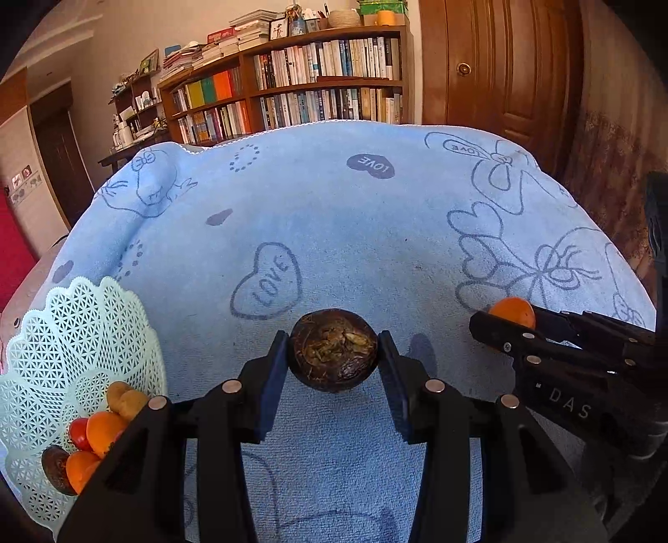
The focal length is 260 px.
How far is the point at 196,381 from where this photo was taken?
0.475ft

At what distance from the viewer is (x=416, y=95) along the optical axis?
3.284 feet

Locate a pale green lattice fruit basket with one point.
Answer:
(54,329)

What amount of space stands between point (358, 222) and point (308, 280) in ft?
0.273

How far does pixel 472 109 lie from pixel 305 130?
3.453 ft

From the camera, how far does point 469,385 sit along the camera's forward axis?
133 millimetres

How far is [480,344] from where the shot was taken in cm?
15.1

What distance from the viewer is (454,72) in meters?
0.835

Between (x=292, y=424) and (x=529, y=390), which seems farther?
(x=292, y=424)

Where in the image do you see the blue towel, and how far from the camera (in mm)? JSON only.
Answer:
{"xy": [334, 217], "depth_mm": 253}

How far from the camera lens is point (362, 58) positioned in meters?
0.830

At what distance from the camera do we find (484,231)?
0.226 meters

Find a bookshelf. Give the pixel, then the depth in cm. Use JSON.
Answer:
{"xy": [301, 96], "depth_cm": 106.5}

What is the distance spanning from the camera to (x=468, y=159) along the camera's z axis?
34.8 cm

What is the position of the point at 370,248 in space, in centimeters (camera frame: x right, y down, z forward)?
(3.4, -2.2, 22.1)

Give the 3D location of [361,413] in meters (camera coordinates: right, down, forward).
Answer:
(0.018, 0.080, 0.131)

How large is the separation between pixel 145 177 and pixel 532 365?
0.432m

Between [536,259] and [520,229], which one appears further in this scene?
[520,229]

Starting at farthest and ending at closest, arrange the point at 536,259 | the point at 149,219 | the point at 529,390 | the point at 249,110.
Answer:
the point at 249,110 → the point at 149,219 → the point at 536,259 → the point at 529,390

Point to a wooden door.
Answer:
[496,62]

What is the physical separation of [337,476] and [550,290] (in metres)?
0.228

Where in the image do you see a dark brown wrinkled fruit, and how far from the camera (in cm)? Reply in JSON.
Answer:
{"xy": [332, 350], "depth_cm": 10.2}
